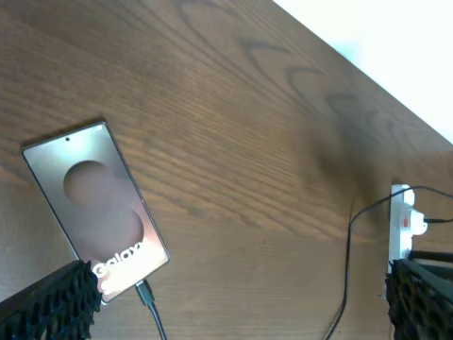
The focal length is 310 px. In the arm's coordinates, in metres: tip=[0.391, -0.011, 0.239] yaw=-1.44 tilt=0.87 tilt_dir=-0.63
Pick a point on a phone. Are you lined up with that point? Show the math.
Phone: pixel (75, 161)
Spot straight below the gripper: (72, 232)
Gap right in the image: about -0.003 m
Gap up in the image: about 0.065 m
Image right, in the arm's axes = (cos(yaw), sin(yaw)) = (cos(-1.44), sin(-1.44)) = (0.130, -0.991)
Image up, in the arm's axes = (-sin(yaw), cos(yaw)) = (0.991, 0.130)
Move = gap right * image right + gap up * image up = -0.003 * (0.130, -0.991) + 0.065 * (0.991, 0.130) = (0.064, 0.011) m
Goal = tip + move = (0.391, -0.011) + (0.064, 0.011) = (0.455, 0.000) m
Distance to move = sqrt(0.064^2 + 0.011^2) = 0.065 m
Lined up (within 0.02 m)? 0.065 >= 0.02, so no
